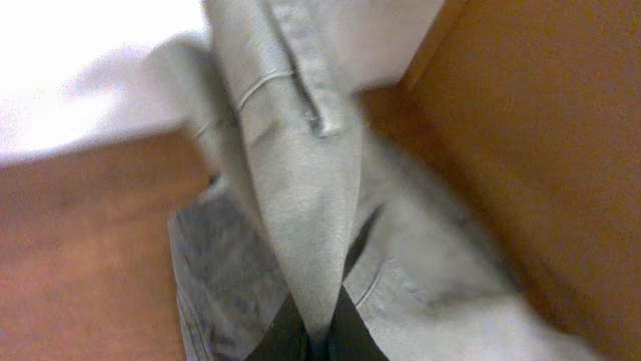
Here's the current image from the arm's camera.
### I want to know how far the spot at pixel column 615, row 96 is from the camera. [cm] Return JSON.
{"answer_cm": 27.9}

### Tell me how far into the scene the spot at pixel column 327, row 27 sits, measured from the camera. [cm] Return JSON.
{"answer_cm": 36.1}

### Check whether the distance from the camera to the spot at pixel column 230, row 343 is below 61 cm. Return JSON.
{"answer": true}

